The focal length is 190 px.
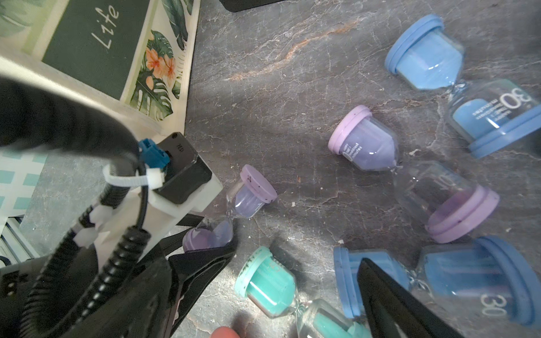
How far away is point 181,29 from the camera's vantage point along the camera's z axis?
289mm

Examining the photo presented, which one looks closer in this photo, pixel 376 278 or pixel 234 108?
pixel 376 278

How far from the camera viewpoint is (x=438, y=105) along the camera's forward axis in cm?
16.8

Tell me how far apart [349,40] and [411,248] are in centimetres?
19.9

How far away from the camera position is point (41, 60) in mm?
152

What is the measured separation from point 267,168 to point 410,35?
16.2 cm

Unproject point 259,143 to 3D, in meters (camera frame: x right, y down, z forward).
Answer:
(-0.014, -0.029, 0.229)

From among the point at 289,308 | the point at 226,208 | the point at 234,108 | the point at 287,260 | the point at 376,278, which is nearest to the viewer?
the point at 376,278

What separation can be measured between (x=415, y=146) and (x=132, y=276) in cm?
22.6

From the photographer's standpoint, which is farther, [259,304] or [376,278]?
[259,304]

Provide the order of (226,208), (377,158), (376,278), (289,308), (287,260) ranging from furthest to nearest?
1. (226,208)
2. (287,260)
3. (289,308)
4. (377,158)
5. (376,278)

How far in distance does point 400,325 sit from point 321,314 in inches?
4.21

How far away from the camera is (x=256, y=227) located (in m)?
0.21

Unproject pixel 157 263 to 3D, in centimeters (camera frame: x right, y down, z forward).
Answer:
(-5.2, 4.1, 8.8)

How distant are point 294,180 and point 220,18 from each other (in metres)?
0.28

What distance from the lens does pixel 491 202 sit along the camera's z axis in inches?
4.47

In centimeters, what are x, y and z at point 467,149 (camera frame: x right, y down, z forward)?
(15.5, -1.4, 15.5)

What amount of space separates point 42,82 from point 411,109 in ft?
1.06

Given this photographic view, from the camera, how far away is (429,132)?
0.17m

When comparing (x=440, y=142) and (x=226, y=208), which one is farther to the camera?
(x=226, y=208)

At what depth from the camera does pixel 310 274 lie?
0.597ft

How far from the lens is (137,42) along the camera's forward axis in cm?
21.4

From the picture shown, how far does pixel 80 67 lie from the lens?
173 mm
